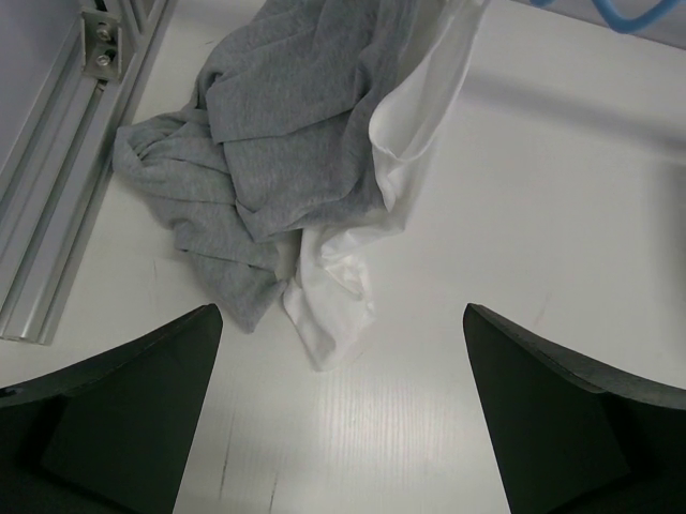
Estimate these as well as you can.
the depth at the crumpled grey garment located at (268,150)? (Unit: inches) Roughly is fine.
13 in.
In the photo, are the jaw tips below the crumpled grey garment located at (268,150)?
Yes.
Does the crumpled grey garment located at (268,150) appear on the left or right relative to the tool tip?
Left.
